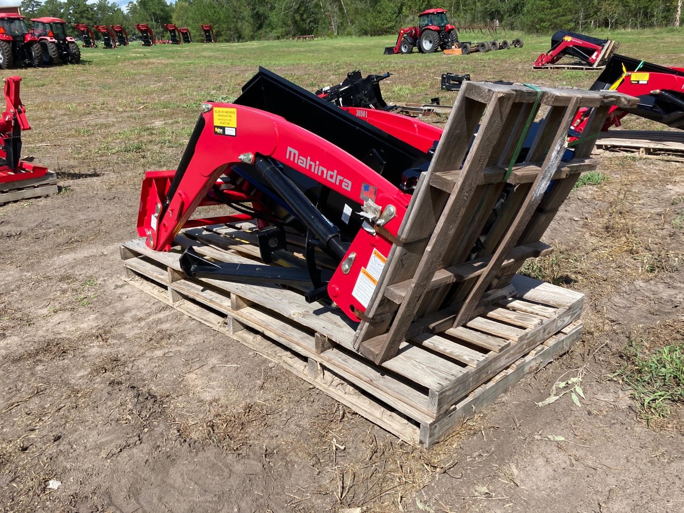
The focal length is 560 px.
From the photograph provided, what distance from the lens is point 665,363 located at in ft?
11.1

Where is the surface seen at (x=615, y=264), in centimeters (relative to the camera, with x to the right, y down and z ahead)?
(246, 7, 503)

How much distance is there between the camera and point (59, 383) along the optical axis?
11.7 feet

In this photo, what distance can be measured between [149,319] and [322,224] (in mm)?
1922

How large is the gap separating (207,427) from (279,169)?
1564 mm

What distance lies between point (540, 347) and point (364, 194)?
155 cm

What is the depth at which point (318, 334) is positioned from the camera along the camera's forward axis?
335 cm

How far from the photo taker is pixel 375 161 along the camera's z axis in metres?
3.56

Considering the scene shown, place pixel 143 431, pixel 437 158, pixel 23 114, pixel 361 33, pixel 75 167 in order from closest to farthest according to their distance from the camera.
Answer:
pixel 437 158
pixel 143 431
pixel 23 114
pixel 75 167
pixel 361 33

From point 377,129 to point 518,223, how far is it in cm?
109

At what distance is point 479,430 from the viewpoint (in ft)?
9.86

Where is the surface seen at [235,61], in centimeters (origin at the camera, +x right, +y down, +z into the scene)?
(-563, -1032, 2958)

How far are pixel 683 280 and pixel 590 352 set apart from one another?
4.95 ft

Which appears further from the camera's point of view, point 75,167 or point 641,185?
point 75,167

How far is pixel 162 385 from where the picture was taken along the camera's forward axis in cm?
353

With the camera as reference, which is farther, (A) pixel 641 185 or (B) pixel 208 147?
(A) pixel 641 185

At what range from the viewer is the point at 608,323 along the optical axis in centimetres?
407

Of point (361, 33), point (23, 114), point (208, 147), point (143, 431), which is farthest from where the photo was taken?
point (361, 33)

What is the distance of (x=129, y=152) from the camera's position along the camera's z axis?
988 centimetres

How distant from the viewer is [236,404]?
10.9ft

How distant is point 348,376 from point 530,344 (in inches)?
44.9

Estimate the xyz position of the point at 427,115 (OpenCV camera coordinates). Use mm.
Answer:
(1798, -2979, 11820)

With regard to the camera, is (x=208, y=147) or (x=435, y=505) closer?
(x=435, y=505)
